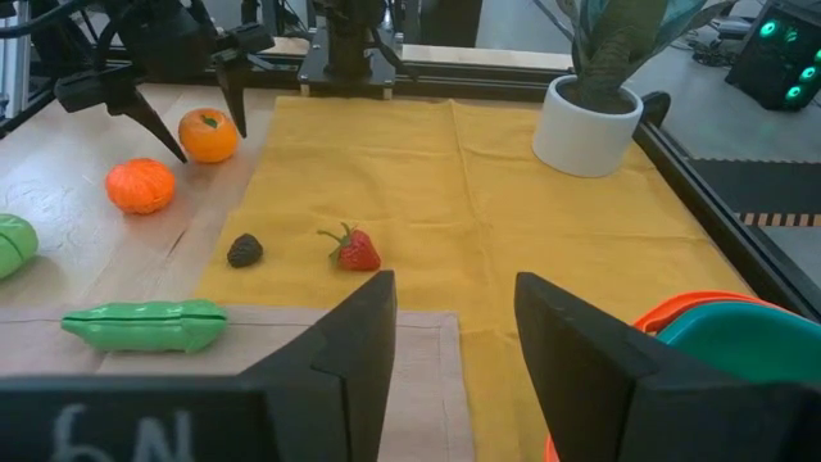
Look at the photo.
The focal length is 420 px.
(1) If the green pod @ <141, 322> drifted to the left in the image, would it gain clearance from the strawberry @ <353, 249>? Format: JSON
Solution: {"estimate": "yes"}
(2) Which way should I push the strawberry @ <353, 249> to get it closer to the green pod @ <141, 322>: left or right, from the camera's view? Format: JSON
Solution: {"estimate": "left"}
